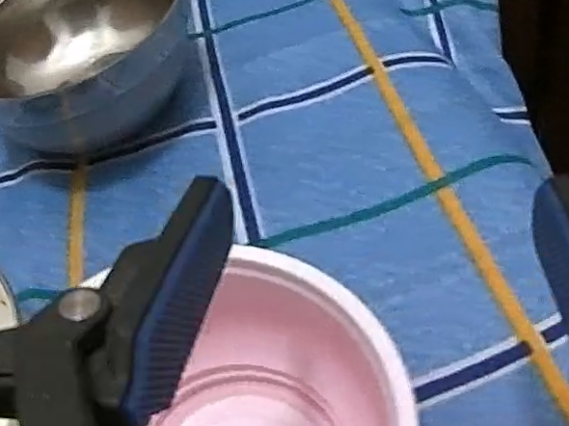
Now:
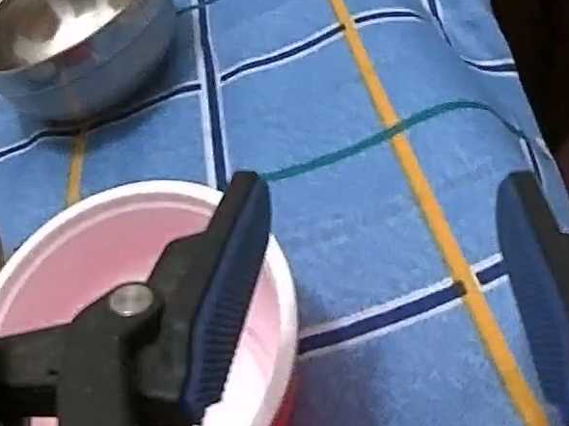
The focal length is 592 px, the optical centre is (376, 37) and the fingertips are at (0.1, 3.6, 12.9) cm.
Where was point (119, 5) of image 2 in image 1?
[124, 28]
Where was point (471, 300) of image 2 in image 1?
[538, 358]
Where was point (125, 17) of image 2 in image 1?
[145, 46]
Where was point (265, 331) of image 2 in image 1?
[332, 395]
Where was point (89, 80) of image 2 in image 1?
[98, 113]
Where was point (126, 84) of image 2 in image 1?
[136, 119]
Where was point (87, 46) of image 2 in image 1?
[97, 75]
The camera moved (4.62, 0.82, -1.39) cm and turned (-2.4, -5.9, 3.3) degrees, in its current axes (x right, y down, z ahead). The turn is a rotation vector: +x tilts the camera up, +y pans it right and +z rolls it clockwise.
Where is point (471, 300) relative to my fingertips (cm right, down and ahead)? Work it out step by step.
In image 1: (538, 358)
Lens distortion: too large to triangulate
Estimated depth: about 18.3 cm
Right of the camera: about 3.2 cm
Down from the camera: about 8.8 cm
Offset = (right, down, depth) - fingertips = (3.2, 8.8, 18.3) - (0.1, 3.6, 12.9) = (3.1, 5.2, 5.4) cm
Between the fingers? no
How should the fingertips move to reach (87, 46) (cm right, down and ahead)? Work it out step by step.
In image 1: (97, 75)
Lens distortion: too large to triangulate
Estimated depth: about 25.3 cm
Right of the camera: about -13.5 cm
Down from the camera: about 0.5 cm
Offset = (right, down, depth) - fingertips = (-13.5, 0.5, 25.3) - (0.1, 3.6, 12.9) = (-13.6, -3.1, 12.4) cm
Between the fingers? no
